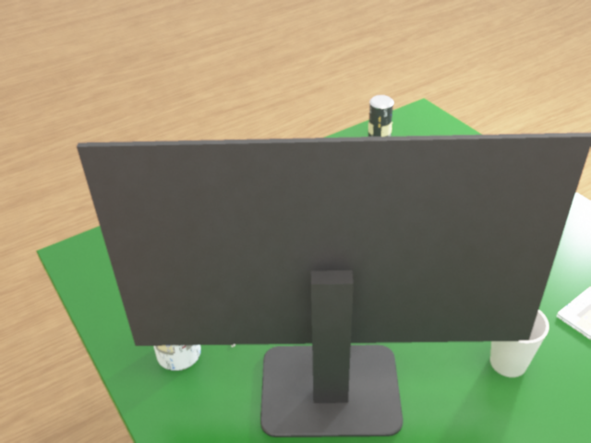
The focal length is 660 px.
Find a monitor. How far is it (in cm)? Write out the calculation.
Location: (333, 254)
Edges: (119, 291), (547, 283)
Size in pixels = √((547 - 119)² + (291 - 283)²) = 428 px
Actual size ≈ 58.4 cm
Depth = focal length · actual size / size in pixels = 660 · 58.4 / 428 = 90.1 cm
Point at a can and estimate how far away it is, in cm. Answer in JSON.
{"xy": [380, 116], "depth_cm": 148.6}
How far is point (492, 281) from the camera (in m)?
0.897
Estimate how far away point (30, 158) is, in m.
2.905
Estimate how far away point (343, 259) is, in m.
0.872
